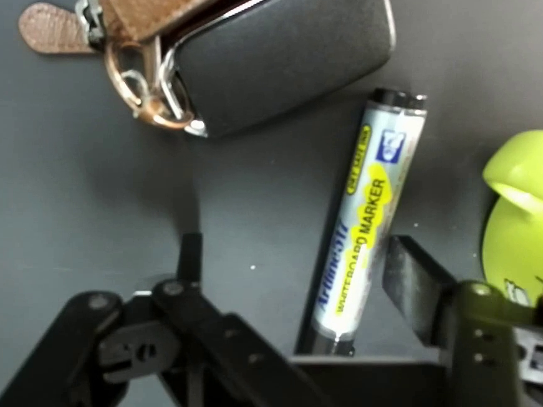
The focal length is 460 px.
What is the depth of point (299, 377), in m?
0.08
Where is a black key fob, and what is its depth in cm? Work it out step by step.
Position in the image: (305, 37)
Endpoints: (184, 91), (388, 2)
Size in pixels = √((388 - 184)² + (91 - 2)²) = 223 px
Real size ≈ 6.6 cm
Depth = focal length × real size / size in pixels = 460 × 6.6 / 223 = 13.6 cm
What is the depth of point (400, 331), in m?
0.20
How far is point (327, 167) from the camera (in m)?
0.17
